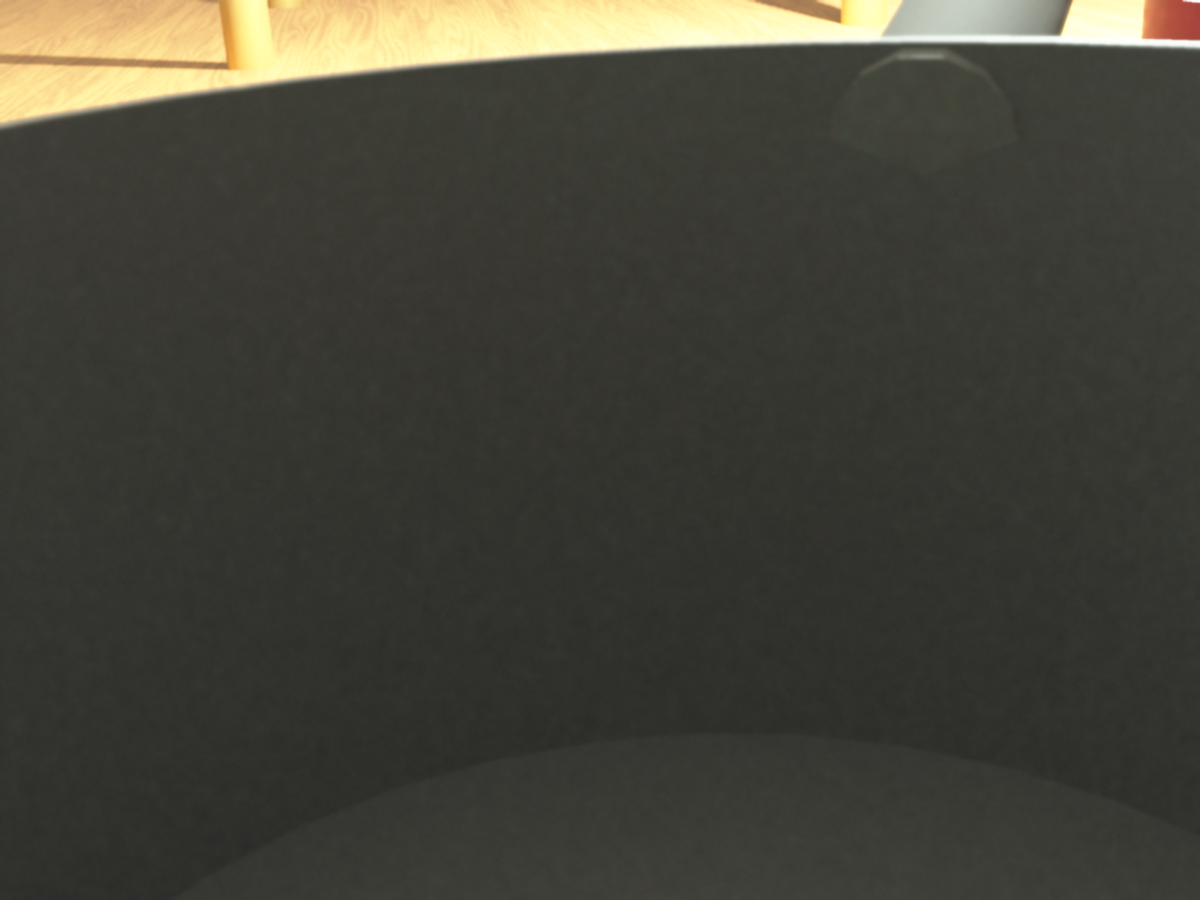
- what's the real distance the spot at pixel (642, 249) to the spot at pixel (161, 703)
Use meters. Answer in JSON.
- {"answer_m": 0.077}
- 0.3 m: is the spot at pixel (802, 881) farther than that from the camera? Answer in JSON.
- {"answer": false}
- Where along the depth axis is the spot at pixel (161, 703), counting from the camera in meters? Answer in JSON.
- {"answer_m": 0.175}
- depth of the spot at pixel (642, 249)
Use meters. Answer in JSON.
- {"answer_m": 0.185}
